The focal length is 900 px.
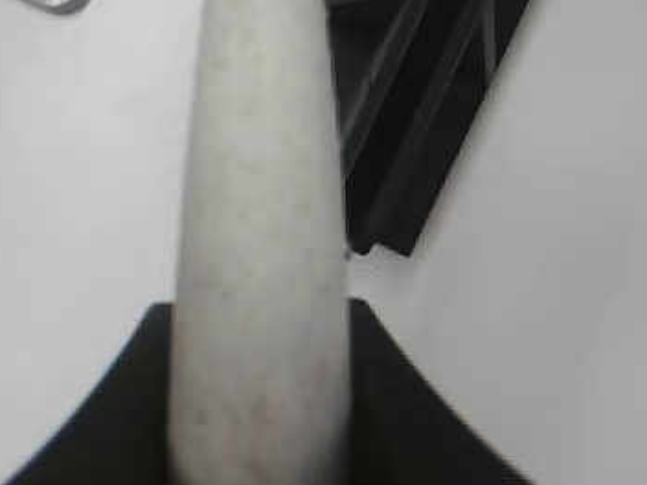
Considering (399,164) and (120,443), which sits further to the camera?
(399,164)

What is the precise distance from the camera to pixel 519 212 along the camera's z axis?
1.232ft

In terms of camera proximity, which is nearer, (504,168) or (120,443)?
(120,443)

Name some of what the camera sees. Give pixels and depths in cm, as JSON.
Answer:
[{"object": "black knife stand", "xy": [449, 15], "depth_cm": 23.8}]

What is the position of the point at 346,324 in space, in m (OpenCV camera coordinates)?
(0.002, 0.009, 0.098)

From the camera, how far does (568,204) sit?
0.376 meters

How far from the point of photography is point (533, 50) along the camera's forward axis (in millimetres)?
368

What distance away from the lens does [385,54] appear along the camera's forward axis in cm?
25.4

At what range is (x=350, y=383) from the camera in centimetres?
9.6

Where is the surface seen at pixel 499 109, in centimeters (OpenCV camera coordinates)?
(7.1, -5.5, 37.0)

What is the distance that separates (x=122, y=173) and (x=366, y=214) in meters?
0.149

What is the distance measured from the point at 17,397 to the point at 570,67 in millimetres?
266

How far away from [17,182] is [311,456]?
0.310 m

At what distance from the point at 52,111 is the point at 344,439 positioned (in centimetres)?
30.4

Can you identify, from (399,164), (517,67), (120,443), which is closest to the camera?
(120,443)

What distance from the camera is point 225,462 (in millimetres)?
86

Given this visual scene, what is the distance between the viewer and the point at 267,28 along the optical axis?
10.4cm

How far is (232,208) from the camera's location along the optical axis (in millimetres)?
94
